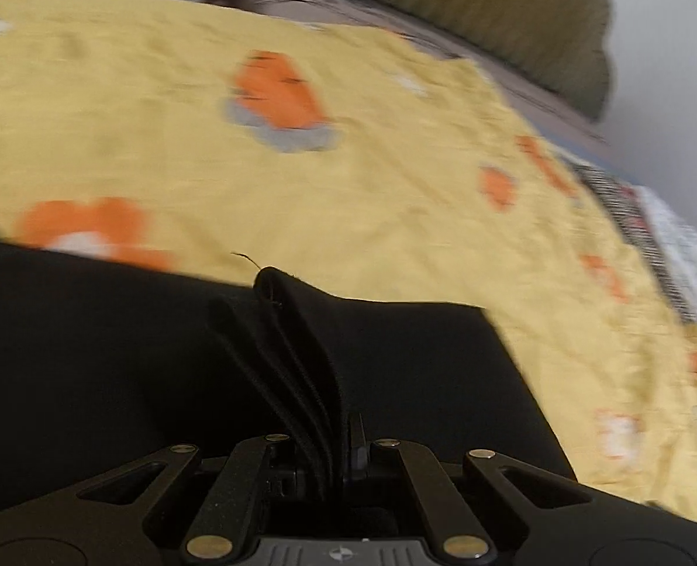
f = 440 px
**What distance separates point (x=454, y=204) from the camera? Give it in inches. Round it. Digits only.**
15

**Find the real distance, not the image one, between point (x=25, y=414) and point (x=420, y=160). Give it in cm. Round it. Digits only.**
39

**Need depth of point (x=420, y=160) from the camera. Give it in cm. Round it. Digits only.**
42

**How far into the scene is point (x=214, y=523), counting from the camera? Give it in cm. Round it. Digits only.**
6

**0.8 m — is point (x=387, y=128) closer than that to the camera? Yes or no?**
Yes

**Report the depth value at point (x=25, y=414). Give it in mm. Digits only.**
111

